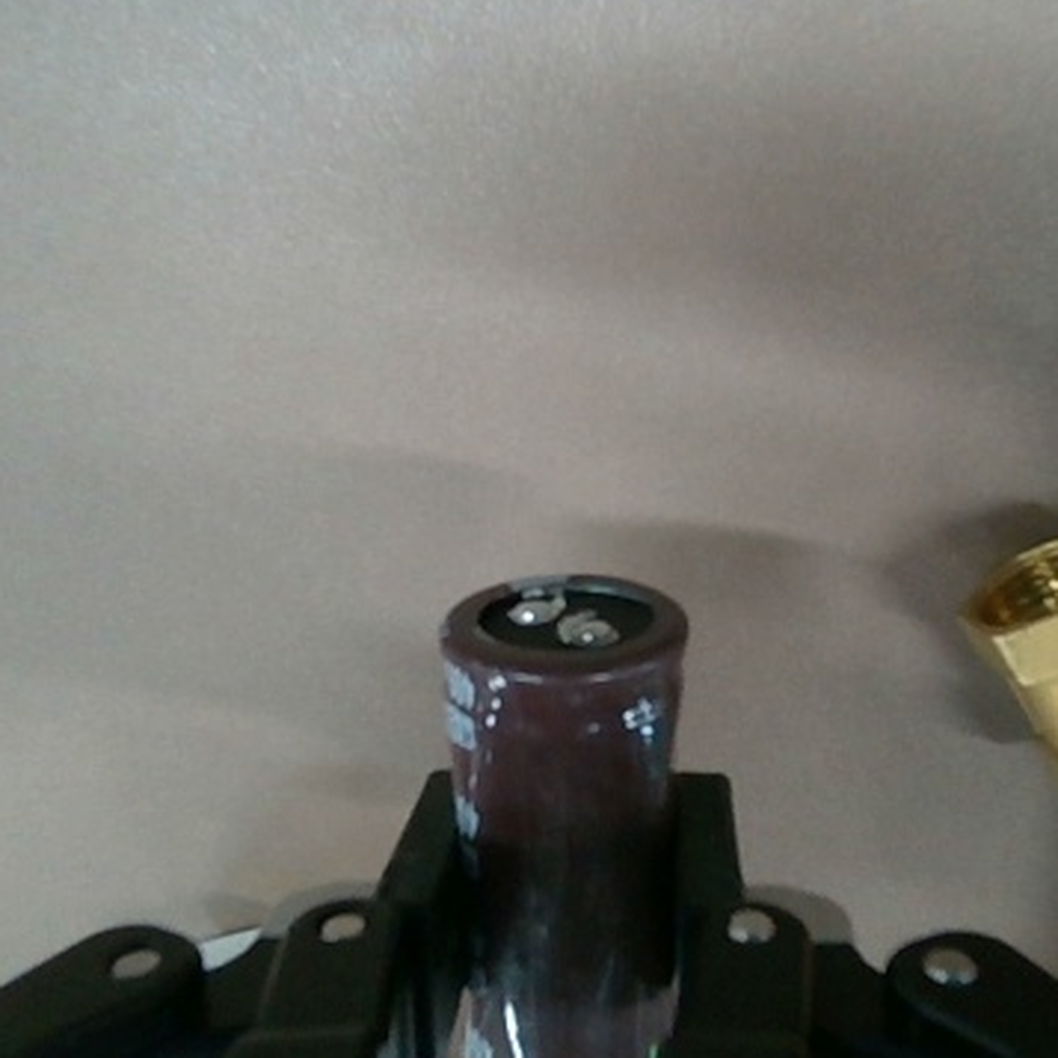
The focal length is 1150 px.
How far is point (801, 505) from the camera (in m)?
0.180
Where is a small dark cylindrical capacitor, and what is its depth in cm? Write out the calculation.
Location: (561, 662)
Opposite edges: (463, 846), (671, 846)
Size in pixels = 671 − 463 = 208 px
Physical size ≈ 2.5 cm
Depth = focal length × physical size / size in pixels = 1150 × 2.5 / 208 = 13.8 cm
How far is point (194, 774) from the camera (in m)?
0.203
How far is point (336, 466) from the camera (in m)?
0.185
